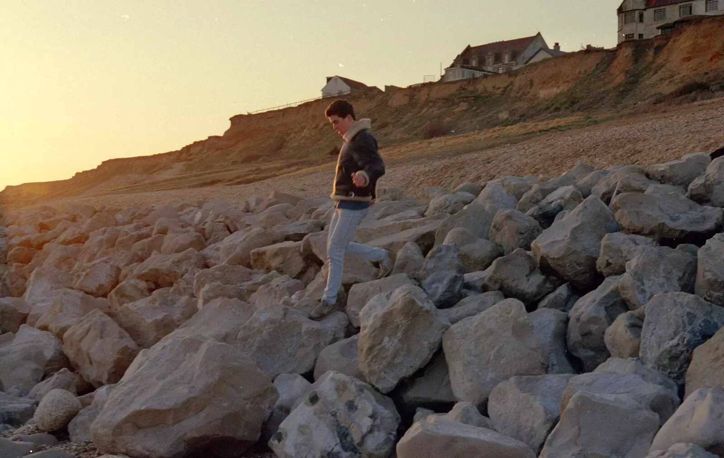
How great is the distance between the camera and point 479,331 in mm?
3992

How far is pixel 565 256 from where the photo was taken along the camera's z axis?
4.73 m

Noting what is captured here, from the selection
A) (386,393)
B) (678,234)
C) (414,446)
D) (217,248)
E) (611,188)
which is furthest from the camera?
(217,248)

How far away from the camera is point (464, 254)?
548 centimetres

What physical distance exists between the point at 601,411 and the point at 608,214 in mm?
2246

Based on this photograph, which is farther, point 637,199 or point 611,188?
point 611,188

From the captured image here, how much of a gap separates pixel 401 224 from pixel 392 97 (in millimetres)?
34188

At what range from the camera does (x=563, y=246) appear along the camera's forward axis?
4.75 metres

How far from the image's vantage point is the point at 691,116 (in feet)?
43.0

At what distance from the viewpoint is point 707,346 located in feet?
11.0

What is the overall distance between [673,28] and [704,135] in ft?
84.3

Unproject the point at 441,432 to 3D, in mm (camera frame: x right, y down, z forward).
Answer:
(317, 808, 3117)

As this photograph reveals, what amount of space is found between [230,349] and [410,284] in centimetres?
111

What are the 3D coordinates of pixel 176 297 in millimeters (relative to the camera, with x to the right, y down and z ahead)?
(-1554, 575, 6582)

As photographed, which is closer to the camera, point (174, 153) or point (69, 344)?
point (69, 344)

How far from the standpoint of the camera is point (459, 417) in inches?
136

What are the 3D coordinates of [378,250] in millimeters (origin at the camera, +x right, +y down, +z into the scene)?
(108, 148, 5281)

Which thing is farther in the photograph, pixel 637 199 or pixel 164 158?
pixel 164 158

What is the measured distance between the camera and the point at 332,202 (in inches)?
338

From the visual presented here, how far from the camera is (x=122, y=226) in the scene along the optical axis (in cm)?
1047

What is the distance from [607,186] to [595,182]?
49cm

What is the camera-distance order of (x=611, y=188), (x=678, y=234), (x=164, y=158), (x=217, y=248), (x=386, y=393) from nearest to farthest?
(x=386, y=393), (x=678, y=234), (x=611, y=188), (x=217, y=248), (x=164, y=158)

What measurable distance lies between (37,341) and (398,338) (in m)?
3.49
